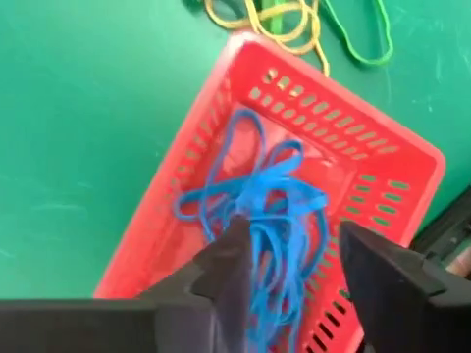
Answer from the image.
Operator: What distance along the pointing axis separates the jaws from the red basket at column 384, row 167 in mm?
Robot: 70 mm
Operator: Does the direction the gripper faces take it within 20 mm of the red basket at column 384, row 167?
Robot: No
